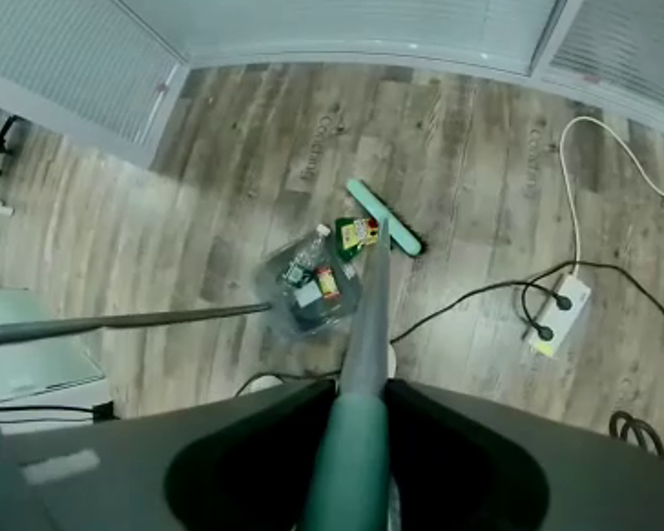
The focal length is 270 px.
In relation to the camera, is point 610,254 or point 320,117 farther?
point 320,117

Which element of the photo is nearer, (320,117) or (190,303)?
(320,117)

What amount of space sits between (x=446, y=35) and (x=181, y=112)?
97.5 cm

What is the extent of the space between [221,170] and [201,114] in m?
0.286

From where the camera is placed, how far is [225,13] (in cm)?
65.3

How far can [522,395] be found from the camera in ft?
1.825

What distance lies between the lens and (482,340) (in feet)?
1.962

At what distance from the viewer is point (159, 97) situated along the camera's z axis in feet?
2.964

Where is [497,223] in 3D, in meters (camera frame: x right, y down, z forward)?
(0.408, -0.103, 0.605)

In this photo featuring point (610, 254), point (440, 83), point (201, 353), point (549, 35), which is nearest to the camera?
point (549, 35)

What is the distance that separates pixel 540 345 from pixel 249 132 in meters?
1.029

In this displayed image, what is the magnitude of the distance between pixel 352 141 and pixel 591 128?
0.709m

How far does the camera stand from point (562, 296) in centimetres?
50.4

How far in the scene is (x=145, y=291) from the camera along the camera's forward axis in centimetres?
91.6

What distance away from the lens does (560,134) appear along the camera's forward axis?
0.559m

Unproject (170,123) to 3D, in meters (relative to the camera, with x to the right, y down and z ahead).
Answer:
(-0.655, -0.553, 0.954)

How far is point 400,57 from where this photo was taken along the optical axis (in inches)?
26.65

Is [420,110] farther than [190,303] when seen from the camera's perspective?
No

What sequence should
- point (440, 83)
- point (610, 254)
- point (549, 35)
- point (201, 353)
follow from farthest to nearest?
1. point (201, 353)
2. point (440, 83)
3. point (610, 254)
4. point (549, 35)

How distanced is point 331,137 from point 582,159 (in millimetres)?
719

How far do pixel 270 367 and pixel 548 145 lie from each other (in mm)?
986

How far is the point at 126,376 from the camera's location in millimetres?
929

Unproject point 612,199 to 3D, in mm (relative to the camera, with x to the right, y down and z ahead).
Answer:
(746, -171, 508)
